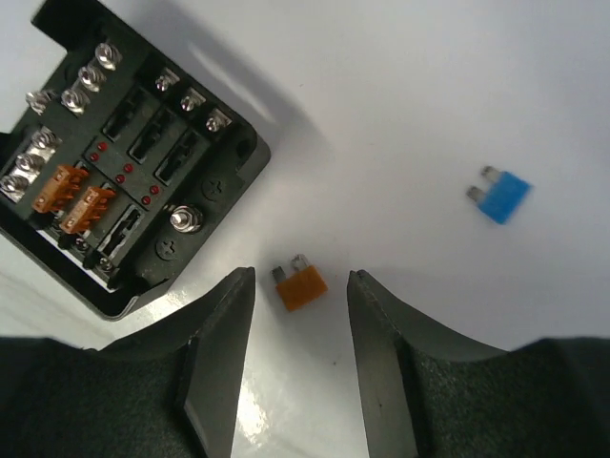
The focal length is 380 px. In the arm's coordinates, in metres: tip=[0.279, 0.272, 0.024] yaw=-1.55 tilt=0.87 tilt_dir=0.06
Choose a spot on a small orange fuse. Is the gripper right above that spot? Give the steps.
Small orange fuse: at (299, 290)
Where the gripper would land: (295, 274)
Gap right in the image ~ 0.002 m
Gap up in the image ~ -0.007 m
Image right, in the arm's axes = (cos(yaw), sin(yaw)) = (cos(-1.55), sin(-1.55)) = (0.021, -1.000)
Image up, in the arm's axes = (-sin(yaw), cos(yaw)) = (1.000, 0.021)
Move = gap right * image right + gap up * image up = 0.002 * (0.021, -1.000) + (-0.007) * (1.000, 0.021) = (-0.007, -0.002) m
Target = tip + move = (0.279, 0.272) + (-0.007, -0.002) = (0.272, 0.270) m
Distance to move = sqrt((-0.007)**2 + (-0.002)**2) = 0.007 m
Lined up (within 0.02 m)? 0.007 < 0.02, so yes
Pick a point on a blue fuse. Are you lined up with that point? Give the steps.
Blue fuse: at (507, 193)
Where the gripper would land: (295, 274)
Gap right in the image ~ 0.085 m
Gap up in the image ~ 0.032 m
Image right, in the arm's axes = (cos(yaw), sin(yaw)) = (cos(-1.55), sin(-1.55)) = (0.021, -1.000)
Image up, in the arm's axes = (-sin(yaw), cos(yaw)) = (1.000, 0.021)
Move = gap right * image right + gap up * image up = 0.085 * (0.021, -1.000) + 0.032 * (1.000, 0.021) = (0.034, -0.084) m
Target = tip + move = (0.279, 0.272) + (0.034, -0.084) = (0.313, 0.188) m
Distance to move = sqrt(0.034**2 + (-0.084)**2) = 0.091 m
Lined up (within 0.02 m)? 0.091 >= 0.02, so no
